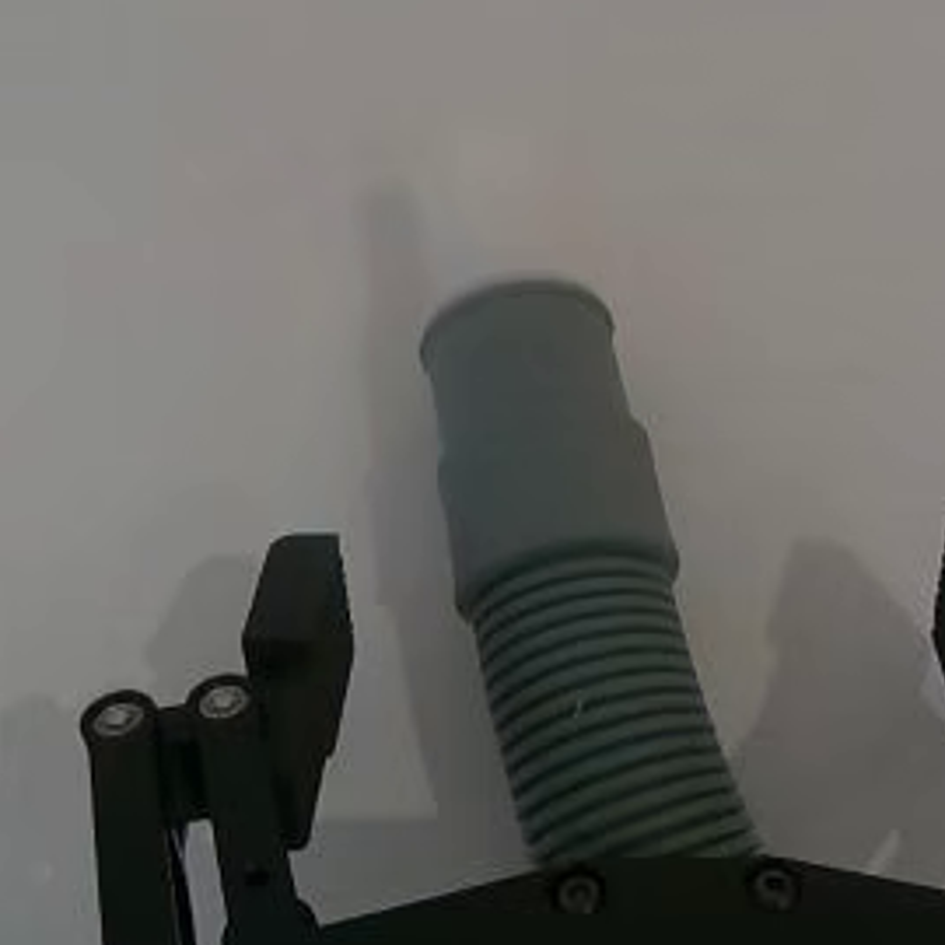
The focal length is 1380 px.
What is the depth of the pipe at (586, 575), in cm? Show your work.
Actual size: about 2.7 cm
Endpoints: (458, 611), (675, 552)
Size in pixels = sqrt((675 - 458)^2 + (611 - 552)^2) = 225 px
Depth = focal length * actual size / size in pixels = 1380 * 2.7 / 225 = 16.6 cm
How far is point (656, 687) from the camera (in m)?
0.15
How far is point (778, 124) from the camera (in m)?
0.22
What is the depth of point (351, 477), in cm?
18.7
